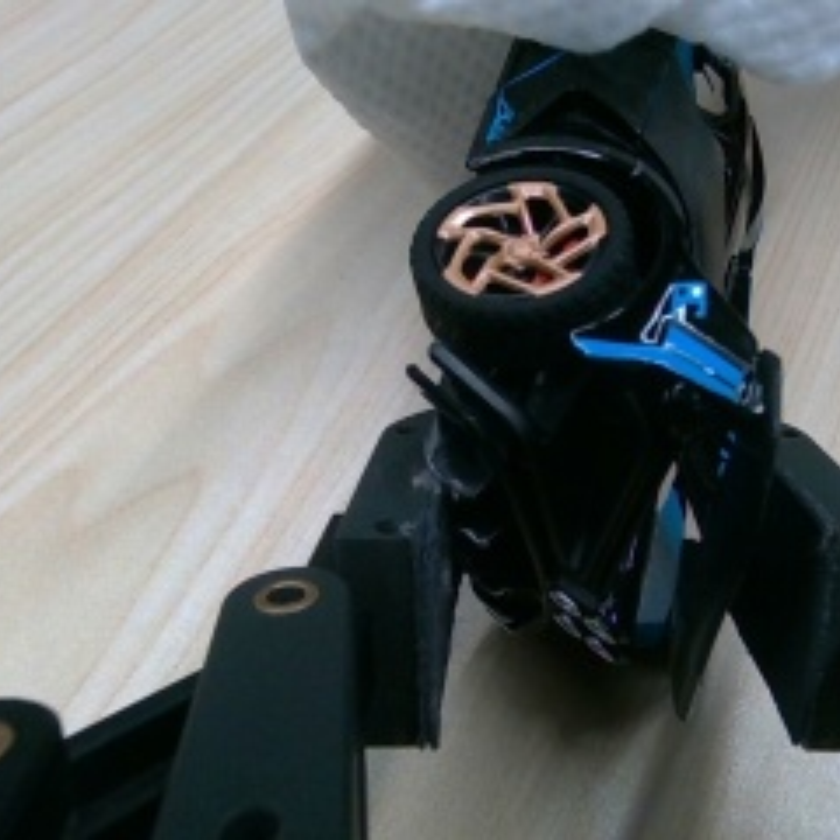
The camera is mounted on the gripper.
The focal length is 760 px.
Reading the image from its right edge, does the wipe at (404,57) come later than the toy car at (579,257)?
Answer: yes
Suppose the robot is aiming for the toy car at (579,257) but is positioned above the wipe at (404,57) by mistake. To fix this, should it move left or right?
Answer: right
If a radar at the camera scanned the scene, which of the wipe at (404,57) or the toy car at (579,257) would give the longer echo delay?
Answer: the wipe
